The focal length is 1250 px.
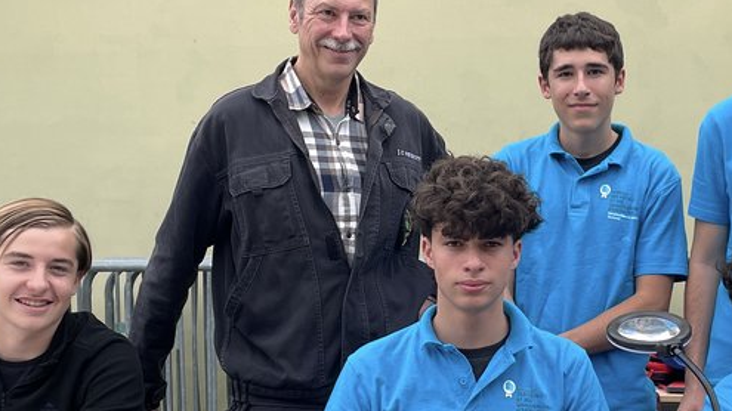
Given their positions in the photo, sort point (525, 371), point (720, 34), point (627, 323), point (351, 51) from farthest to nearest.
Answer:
point (720, 34) > point (351, 51) > point (525, 371) > point (627, 323)

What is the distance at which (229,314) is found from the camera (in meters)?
2.94

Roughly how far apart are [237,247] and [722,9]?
2430 millimetres

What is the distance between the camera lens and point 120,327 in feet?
15.8

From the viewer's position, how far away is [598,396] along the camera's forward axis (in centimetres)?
235

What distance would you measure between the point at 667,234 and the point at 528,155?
0.40 meters

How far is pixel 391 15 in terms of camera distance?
4811 mm

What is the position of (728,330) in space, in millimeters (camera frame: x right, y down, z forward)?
(849, 290, 2857)

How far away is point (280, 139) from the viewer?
290 cm

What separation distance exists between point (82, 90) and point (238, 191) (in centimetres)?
230

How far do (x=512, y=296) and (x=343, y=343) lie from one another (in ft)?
1.53

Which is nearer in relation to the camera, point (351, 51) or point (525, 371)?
point (525, 371)

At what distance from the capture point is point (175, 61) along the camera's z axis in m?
4.95

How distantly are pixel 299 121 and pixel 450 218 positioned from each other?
74 cm

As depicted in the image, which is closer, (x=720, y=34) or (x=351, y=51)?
(x=351, y=51)

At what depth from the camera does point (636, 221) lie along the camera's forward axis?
3009 mm

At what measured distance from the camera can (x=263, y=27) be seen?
4.91 metres

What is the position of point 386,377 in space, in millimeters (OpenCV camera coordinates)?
(39, 322, 2330)

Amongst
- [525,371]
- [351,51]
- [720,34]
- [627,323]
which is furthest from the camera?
[720,34]

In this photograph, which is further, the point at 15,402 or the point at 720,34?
the point at 720,34

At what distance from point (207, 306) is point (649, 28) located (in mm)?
1958

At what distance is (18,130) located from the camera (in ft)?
16.6

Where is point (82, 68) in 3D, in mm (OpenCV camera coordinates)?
(-1079, -516, 5005)
